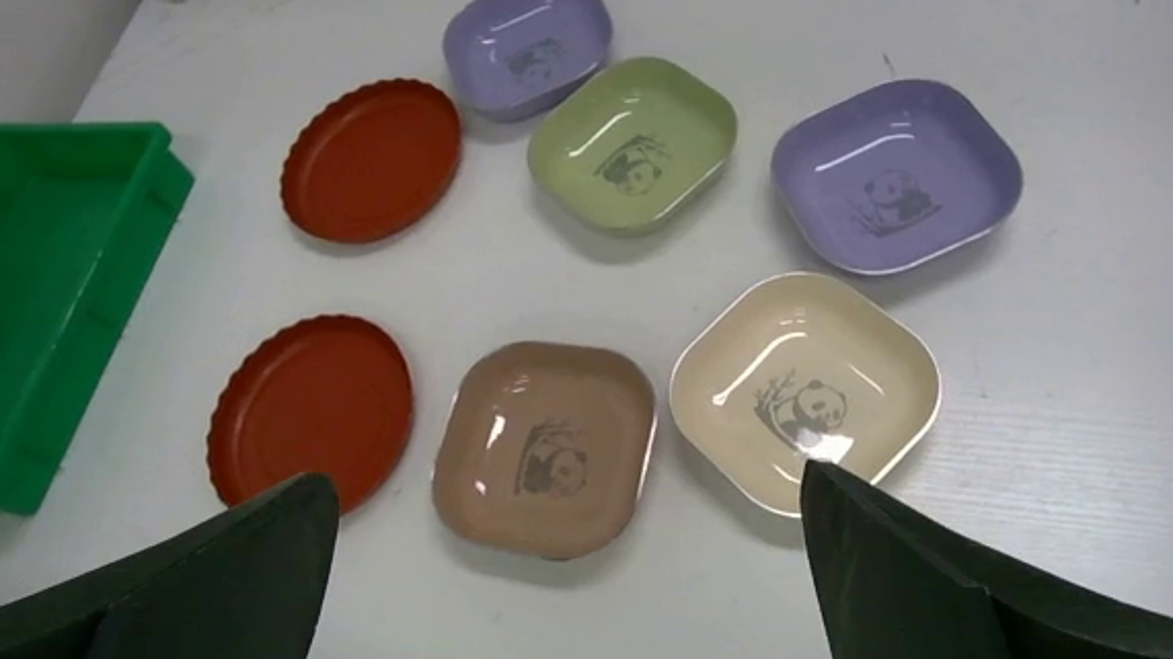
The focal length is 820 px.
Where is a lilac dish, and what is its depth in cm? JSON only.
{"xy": [894, 177], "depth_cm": 56.8}
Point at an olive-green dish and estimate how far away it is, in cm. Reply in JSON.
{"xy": [644, 136], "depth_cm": 64.1}
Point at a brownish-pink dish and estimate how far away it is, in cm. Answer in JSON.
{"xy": [543, 454], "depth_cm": 55.2}
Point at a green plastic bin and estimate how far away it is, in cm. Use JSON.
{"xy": [54, 214], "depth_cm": 80.4}
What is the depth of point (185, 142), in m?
0.800
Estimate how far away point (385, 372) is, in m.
0.614
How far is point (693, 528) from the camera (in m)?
0.507
